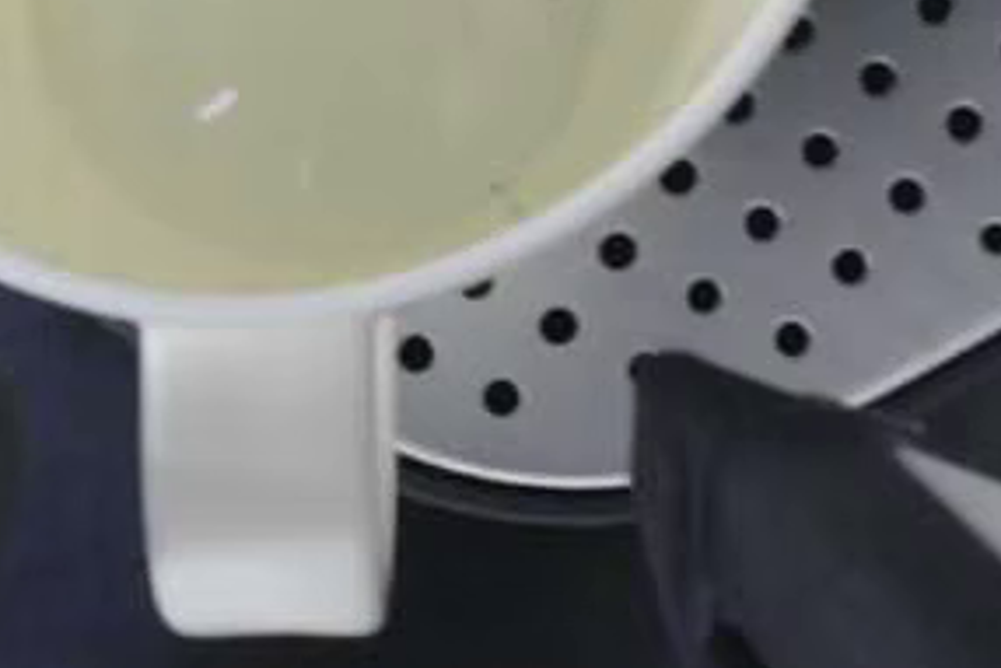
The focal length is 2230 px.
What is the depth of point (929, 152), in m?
0.214
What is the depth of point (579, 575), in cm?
24.7
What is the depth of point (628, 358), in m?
0.214
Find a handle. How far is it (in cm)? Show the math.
Position in the image: (267, 438)
Opposite edges: (144, 482), (393, 476)
Apparent size = sqrt((393 - 144)**2 + (482 - 476)**2) = 249 px
True size ~ 1.8 cm
Distance from the camera = focal length * true size / apparent size = 2230 * 1.8 / 249 = 16.1 cm
